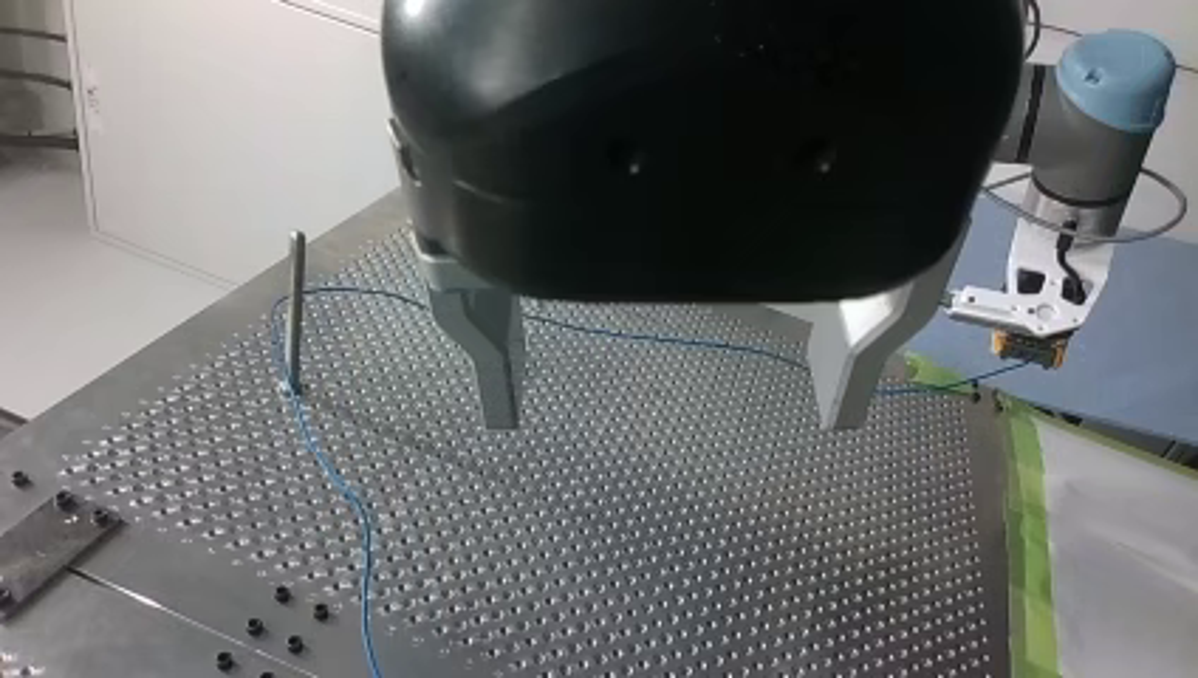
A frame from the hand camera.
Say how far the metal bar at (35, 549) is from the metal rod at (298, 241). 28.0 centimetres
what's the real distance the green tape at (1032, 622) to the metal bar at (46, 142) 239.5 centimetres
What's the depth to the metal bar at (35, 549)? 56.8 centimetres
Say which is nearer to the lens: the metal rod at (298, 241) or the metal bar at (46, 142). the metal rod
